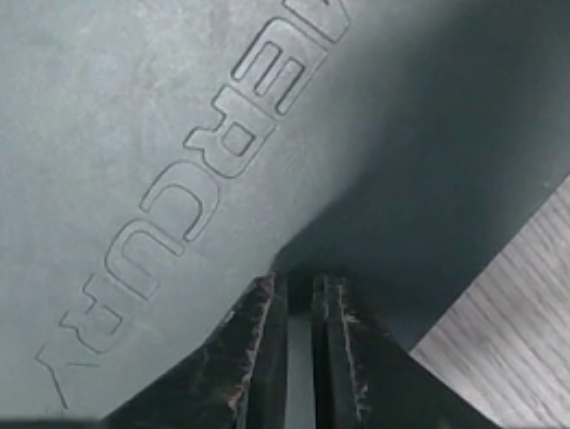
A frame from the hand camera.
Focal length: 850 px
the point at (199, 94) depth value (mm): 144
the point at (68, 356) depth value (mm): 164
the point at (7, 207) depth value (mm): 156
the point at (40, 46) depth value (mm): 146
